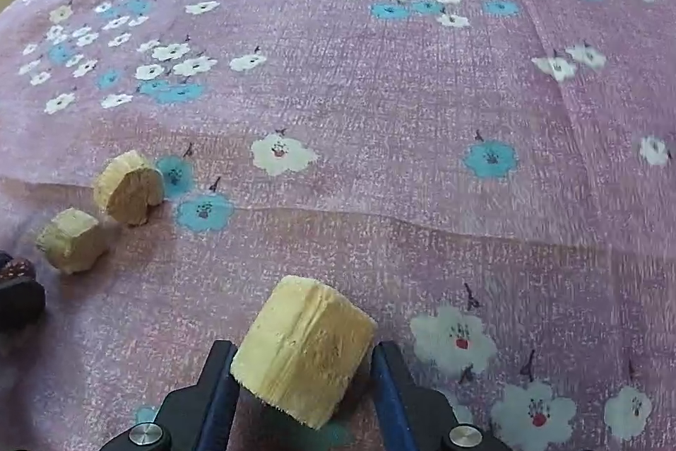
width of the pale fruit chunk seen at (305, 344) (metres)?
0.028m.

Measure the straight-line distance from the pale fruit chunk seen at (305, 344) to the purple floral cloth seen at (454, 140). Report lengths in metres.
0.119m.

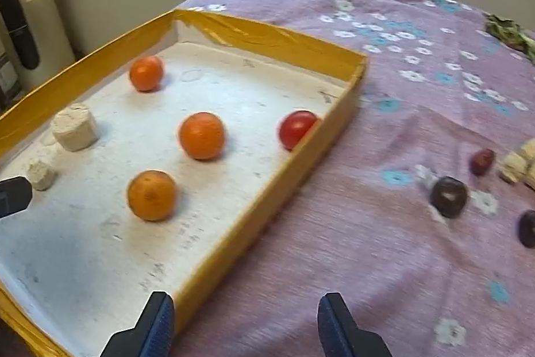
width of the small orange fruit seen at (201, 135) (metres)?
0.033m.

Measure the straight-line distance from the small orange fruit seen at (201, 135) to the tray seen at (70, 272). Report lengths in metres.
0.126m.

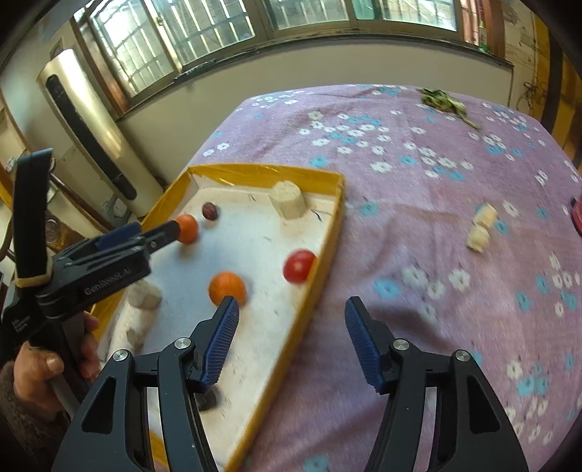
Measure the straight-line distance from the pale fruit chunk seen at (287, 200) to the purple floral cloth seen at (419, 173). Report lengths in metres.
0.172m.

